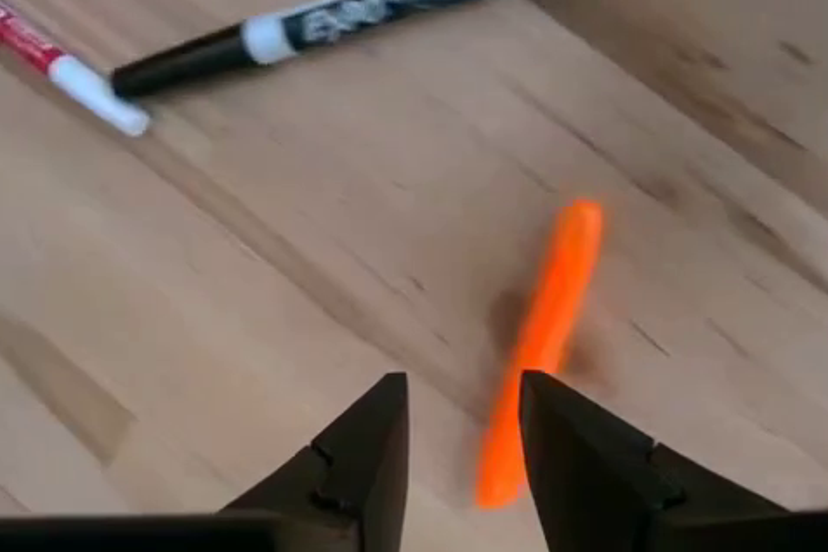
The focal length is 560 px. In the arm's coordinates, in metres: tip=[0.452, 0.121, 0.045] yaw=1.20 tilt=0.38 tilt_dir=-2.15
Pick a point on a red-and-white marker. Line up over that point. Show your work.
Red-and-white marker: pixel (25, 47)
Spot straight below the gripper: (518, 321)
Error right in the picture ≈ -0.146 m
Error up in the picture ≈ 0.073 m
Picture right, in the arm's axes = (cos(yaw), sin(yaw)) = (cos(1.20), sin(1.20)) = (0.362, 0.932)
Picture up, in the arm's axes = (-sin(yaw), cos(yaw)) = (-0.932, 0.362)
Move = error right × picture right + error up × picture up = -0.146 × (0.362, 0.932) + 0.073 × (-0.932, 0.362) = (-0.121, -0.110) m
New position = tip + move = (0.452, 0.121) + (-0.121, -0.110) = (0.331, 0.011) m
Length of the move = √((-0.121)² + (-0.110)²) = 0.164 m
Lined up already (within 0.02 m)? 0.164 ≥ 0.02, so no
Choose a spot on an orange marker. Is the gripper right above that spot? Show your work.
Orange marker: pixel (547, 332)
Spot straight below the gripper: (518, 321)
Error right in the picture ≈ 0.009 m
Error up in the picture ≈ 0.000 m
Picture right, in the arm's axes = (cos(yaw), sin(yaw)) = (cos(1.20), sin(1.20)) = (0.362, 0.932)
Picture up, in the arm's axes = (-sin(yaw), cos(yaw)) = (-0.932, 0.362)
Move = error right × picture right + error up × picture up = 0.009 × (0.362, 0.932) + 0.000 × (-0.932, 0.362) = (0.003, 0.008) m
New position = tip + move = (0.452, 0.121) + (0.003, 0.008) = (0.455, 0.129) m
Length of the move = √(0.003² + 0.008²) = 0.009 m
Lined up (within 0.02 m)? 0.009 < 0.02, so yes
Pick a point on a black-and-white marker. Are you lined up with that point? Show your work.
Black-and-white marker: pixel (301, 26)
Spot straight below the gripper: (518, 321)
Error right in the picture ≈ -0.056 m
Error up in the picture ≈ 0.074 m
Picture right, in the arm's axes = (cos(yaw), sin(yaw)) = (cos(1.20), sin(1.20)) = (0.362, 0.932)
Picture up, in the arm's axes = (-sin(yaw), cos(yaw)) = (-0.932, 0.362)
Move = error right × picture right + error up × picture up = -0.056 × (0.362, 0.932) + 0.074 × (-0.932, 0.362) = (-0.089, -0.025) m
New position = tip + move = (0.452, 0.121) + (-0.089, -0.025) = (0.363, 0.096) m
Length of the move = √((-0.089)² + (-0.025)²) = 0.092 m
Lined up (within 0.02 m)? 0.092 ≥ 0.02, so no
